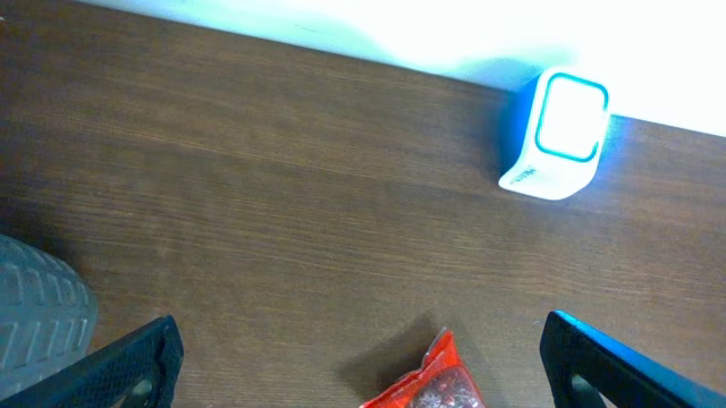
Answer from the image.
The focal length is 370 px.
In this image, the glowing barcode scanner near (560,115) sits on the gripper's right.
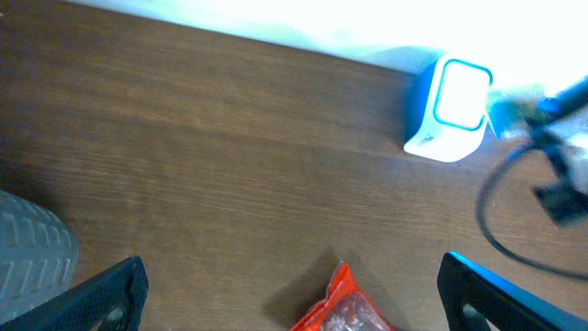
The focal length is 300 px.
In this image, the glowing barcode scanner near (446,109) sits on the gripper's right.
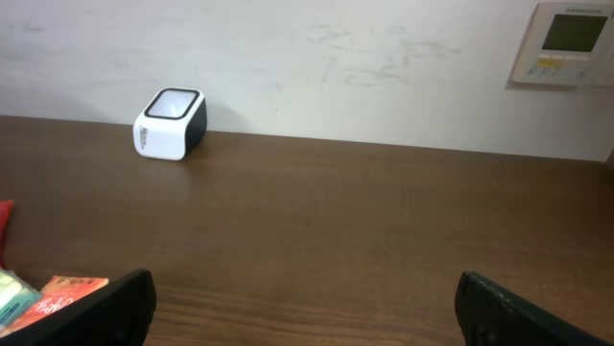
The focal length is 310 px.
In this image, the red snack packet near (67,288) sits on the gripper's left.
